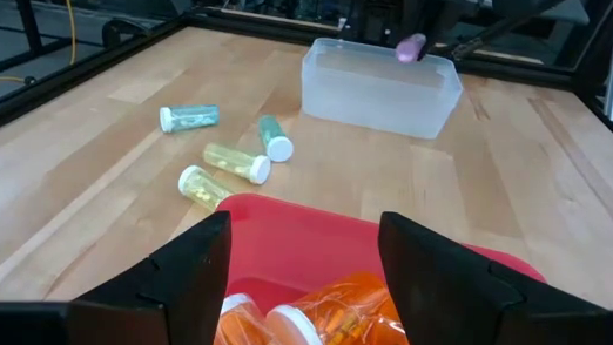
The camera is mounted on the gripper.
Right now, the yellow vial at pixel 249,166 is two hundred forty millimetres from the gripper tips.
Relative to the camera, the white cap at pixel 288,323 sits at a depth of one hundred eighty-eight millimetres.
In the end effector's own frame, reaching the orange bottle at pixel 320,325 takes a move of fifteen millimetres right, eighty-four millimetres down and fifty-seven millimetres forward.
